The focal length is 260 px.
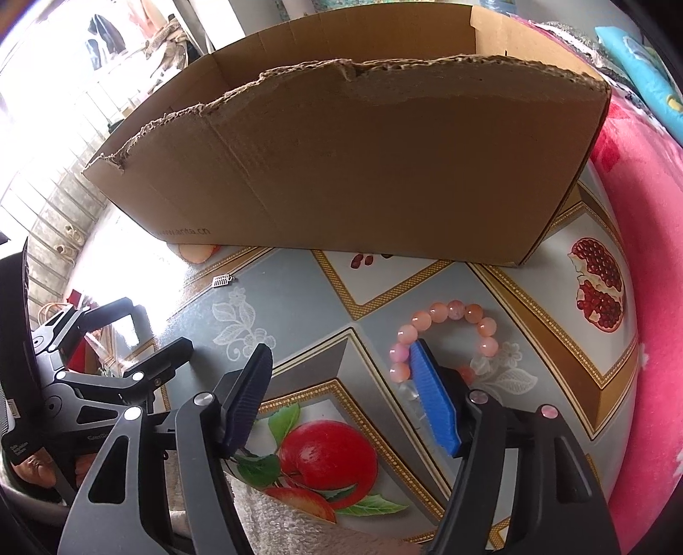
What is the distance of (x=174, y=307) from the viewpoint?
0.172 meters

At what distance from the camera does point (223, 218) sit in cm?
14.5

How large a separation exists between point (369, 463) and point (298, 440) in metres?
0.037

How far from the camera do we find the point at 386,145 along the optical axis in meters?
0.076

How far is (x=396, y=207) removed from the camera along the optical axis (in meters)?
0.105

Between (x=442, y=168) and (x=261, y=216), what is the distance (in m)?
0.095

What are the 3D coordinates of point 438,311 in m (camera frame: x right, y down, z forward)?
(0.049, 0.015, 0.122)

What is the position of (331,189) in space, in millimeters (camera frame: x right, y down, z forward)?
(-3, -38, 104)

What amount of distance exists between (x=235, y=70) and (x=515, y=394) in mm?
392

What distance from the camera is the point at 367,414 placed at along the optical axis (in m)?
0.113

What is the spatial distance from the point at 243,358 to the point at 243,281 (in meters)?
0.051

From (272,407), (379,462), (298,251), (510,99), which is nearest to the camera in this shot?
(510,99)

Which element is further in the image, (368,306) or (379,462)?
(368,306)

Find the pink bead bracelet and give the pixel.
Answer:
(444, 312)

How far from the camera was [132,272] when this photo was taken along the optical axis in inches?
8.27

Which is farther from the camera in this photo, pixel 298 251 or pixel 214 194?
pixel 298 251

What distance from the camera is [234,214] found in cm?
13.7

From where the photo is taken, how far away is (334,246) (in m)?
0.150
